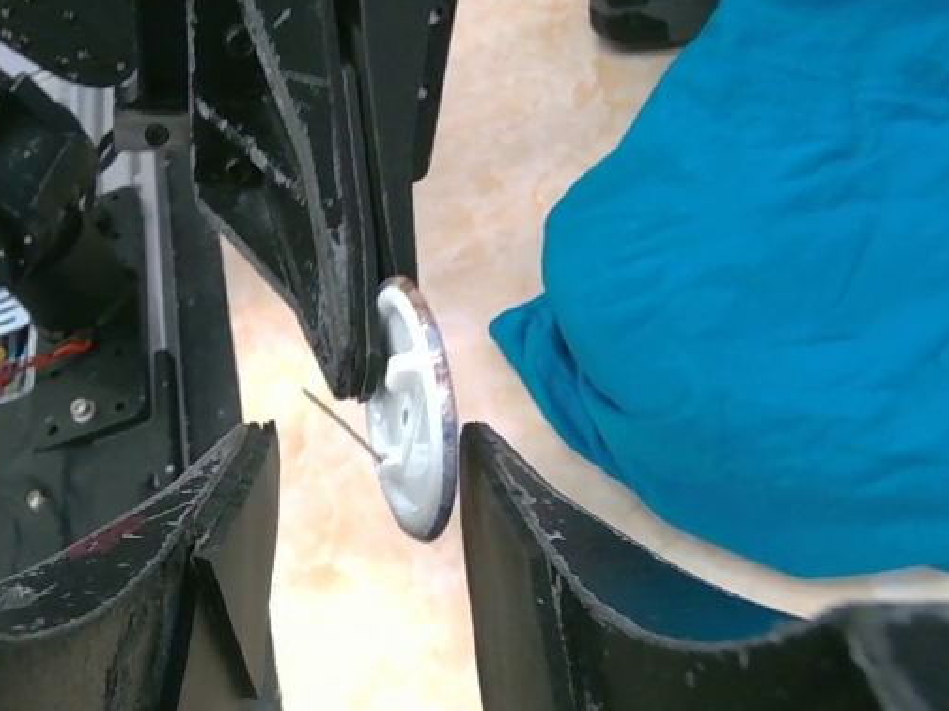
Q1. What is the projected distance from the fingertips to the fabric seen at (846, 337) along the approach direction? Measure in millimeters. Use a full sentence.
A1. The gripper's remaining advance to be level with the fabric seen at (846, 337) is 140 mm.

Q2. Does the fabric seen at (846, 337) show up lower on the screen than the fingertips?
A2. No.

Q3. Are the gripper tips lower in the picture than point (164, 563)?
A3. No.

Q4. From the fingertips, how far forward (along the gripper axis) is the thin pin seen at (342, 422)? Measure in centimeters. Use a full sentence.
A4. The gripper's remaining advance to be level with the thin pin seen at (342, 422) is 15.1 cm.

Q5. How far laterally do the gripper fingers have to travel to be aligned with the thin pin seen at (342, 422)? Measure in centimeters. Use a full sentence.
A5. The left-right offset of the thin pin seen at (342, 422) with respect to the end effector is 1.7 cm left.

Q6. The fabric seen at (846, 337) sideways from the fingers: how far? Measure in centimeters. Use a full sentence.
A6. Seen from the wrist camera, the fabric seen at (846, 337) is offset from the fingertips by 20.2 cm right.

